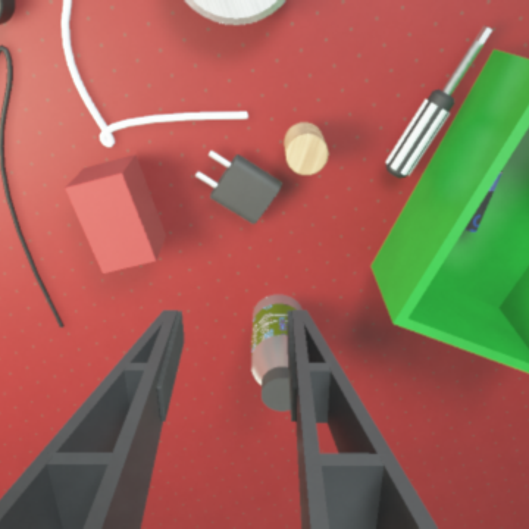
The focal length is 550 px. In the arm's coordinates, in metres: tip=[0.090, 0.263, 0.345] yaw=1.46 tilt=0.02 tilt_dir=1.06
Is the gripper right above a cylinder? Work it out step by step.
Cylinder: at (306, 149)
Spot straight below the gripper: (250, 118)
Error right in the image ≈ 0.039 m
Error up in the image ≈ -0.014 m
Image right, in the arm's axes = (cos(yaw), sin(yaw)) = (cos(1.46), sin(1.46)) = (0.111, 0.994)
Image up, in the arm's axes = (-sin(yaw), cos(yaw)) = (-0.994, 0.111)
Move = error right · image right + error up · image up = 0.039 · (0.111, 0.994) + (-0.014) · (-0.994, 0.111) = (0.018, 0.037) m
Goal = tip + move = (0.090, 0.263) + (0.018, 0.037) = (0.108, 0.300) m
Distance to move = √(0.018² + 0.037²) = 0.041 m
Lined up (within 0.02 m)? 0.041 ≥ 0.02, so no
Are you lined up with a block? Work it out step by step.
Block: at (118, 213)
Spot straight below the gripper: (250, 118)
Error right in the image ≈ -0.094 m
Error up in the image ≈ -0.055 m
Image right, in the arm's axes = (cos(yaw), sin(yaw)) = (cos(1.46), sin(1.46)) = (0.111, 0.994)
Image up, in the arm's axes = (-sin(yaw), cos(yaw)) = (-0.994, 0.111)
Move = error right · image right + error up · image up = -0.094 · (0.111, 0.994) + (-0.055) · (-0.994, 0.111) = (0.044, -0.100) m
Goal = tip + move = (0.090, 0.263) + (0.044, -0.100) = (0.134, 0.163) m
Distance to move = √(0.044² + (-0.100)²) = 0.109 m
Lined up (within 0.02 m)? 0.109 ≥ 0.02, so no
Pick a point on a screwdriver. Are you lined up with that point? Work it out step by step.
Screwdriver: at (431, 116)
Spot straight below the gripper: (250, 118)
Error right in the image ≈ 0.127 m
Error up in the image ≈ 0.003 m
Image right, in the arm's axes = (cos(yaw), sin(yaw)) = (cos(1.46), sin(1.46)) = (0.111, 0.994)
Image up, in the arm's axes = (-sin(yaw), cos(yaw)) = (-0.994, 0.111)
Move = error right · image right + error up · image up = 0.127 · (0.111, 0.994) + 0.003 · (-0.994, 0.111) = (0.011, 0.127) m
Goal = tip + move = (0.090, 0.263) + (0.011, 0.127) = (0.101, 0.390) m
Distance to move = √(0.011² + 0.127²) = 0.127 m
Lined up (within 0.02 m)? 0.127 ≥ 0.02, so no
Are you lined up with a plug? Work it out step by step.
Plug: at (243, 187)
Spot straight below the gripper: (250, 118)
Error right in the image ≈ -0.006 m
Error up in the image ≈ -0.047 m
Image right, in the arm's axes = (cos(yaw), sin(yaw)) = (cos(1.46), sin(1.46)) = (0.111, 0.994)
Image up, in the arm's axes = (-sin(yaw), cos(yaw)) = (-0.994, 0.111)
Move = error right · image right + error up · image up = -0.006 · (0.111, 0.994) + (-0.047) · (-0.994, 0.111) = (0.046, -0.011) m
Goal = tip + move = (0.090, 0.263) + (0.046, -0.011) = (0.136, 0.252) m
Distance to move = √(0.046² + (-0.011)²) = 0.047 m
Lined up (within 0.02 m)? 0.047 ≥ 0.02, so no
